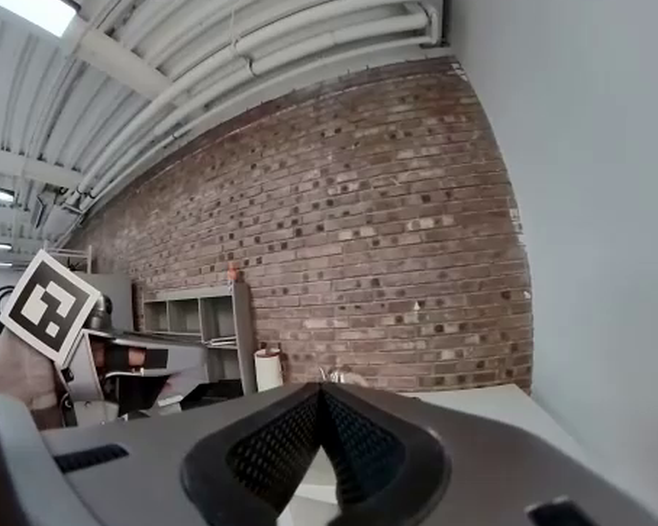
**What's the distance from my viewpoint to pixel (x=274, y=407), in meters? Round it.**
about 0.07 meters

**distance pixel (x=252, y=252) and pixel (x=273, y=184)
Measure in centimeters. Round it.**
about 39 centimeters

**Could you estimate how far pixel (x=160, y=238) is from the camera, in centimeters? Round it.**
about 140 centimeters

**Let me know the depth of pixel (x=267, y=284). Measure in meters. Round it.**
about 1.11 meters

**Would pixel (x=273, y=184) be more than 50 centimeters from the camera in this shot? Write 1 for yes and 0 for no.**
1

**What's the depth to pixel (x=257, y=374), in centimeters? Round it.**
about 96 centimeters

